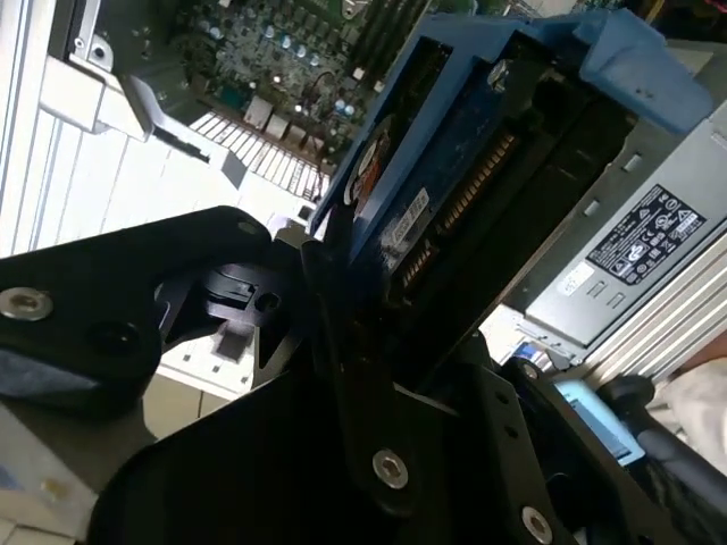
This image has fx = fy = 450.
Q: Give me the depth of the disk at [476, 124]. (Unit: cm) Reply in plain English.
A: From the viewpoint of this photo, the disk at [476, 124] is 9.3 centimetres away.
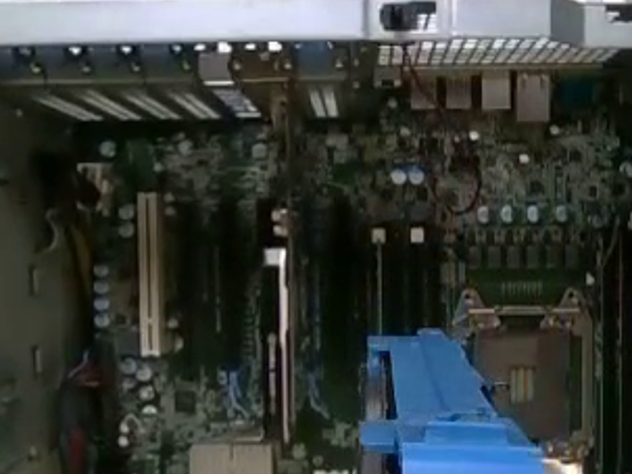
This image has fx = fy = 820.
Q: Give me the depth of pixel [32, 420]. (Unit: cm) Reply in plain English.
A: From the viewpoint of this photo, pixel [32, 420] is 38.3 centimetres away.
